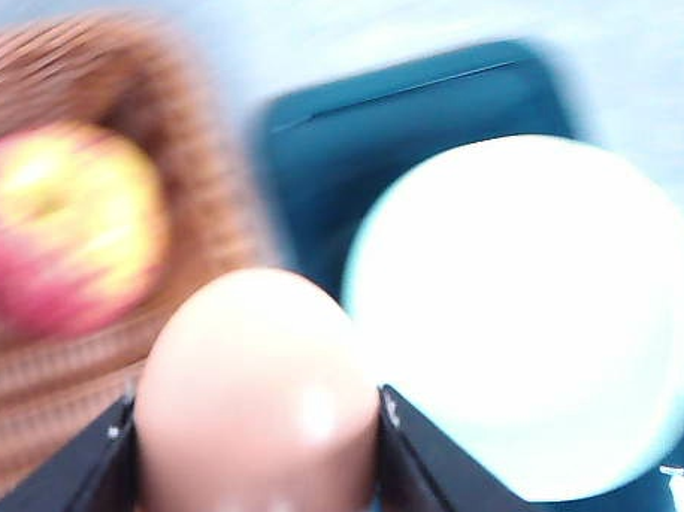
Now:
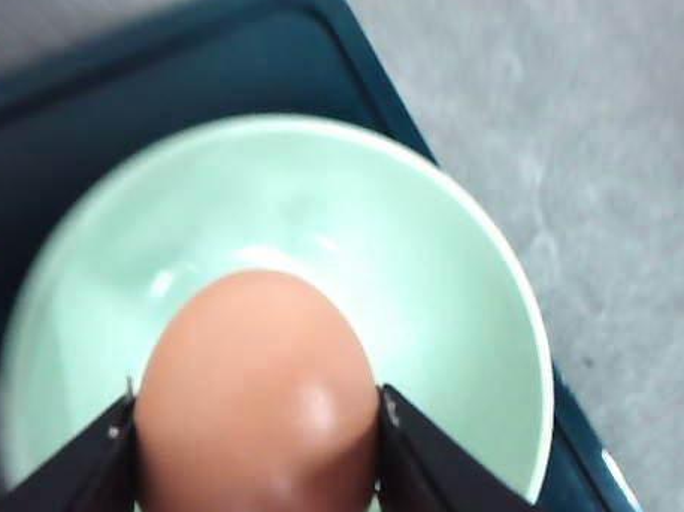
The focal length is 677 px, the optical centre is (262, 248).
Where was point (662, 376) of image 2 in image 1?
out of view
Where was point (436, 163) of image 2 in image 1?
hidden
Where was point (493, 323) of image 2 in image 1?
[646, 303]
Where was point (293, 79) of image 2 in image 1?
[502, 124]
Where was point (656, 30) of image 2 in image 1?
out of view
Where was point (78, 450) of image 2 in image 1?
on the gripper
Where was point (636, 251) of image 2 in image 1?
out of view
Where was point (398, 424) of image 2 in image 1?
on the gripper
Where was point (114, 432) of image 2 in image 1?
on the gripper
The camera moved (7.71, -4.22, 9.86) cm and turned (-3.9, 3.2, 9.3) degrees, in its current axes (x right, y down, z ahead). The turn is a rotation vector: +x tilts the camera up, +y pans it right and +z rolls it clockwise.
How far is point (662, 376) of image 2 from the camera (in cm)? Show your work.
In image 1: out of view, so can't triangulate
Depth by eye ≈ 25.3 cm
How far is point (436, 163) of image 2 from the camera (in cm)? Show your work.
In image 1: hidden, so can't triangulate
Depth by eye ≈ 24.7 cm
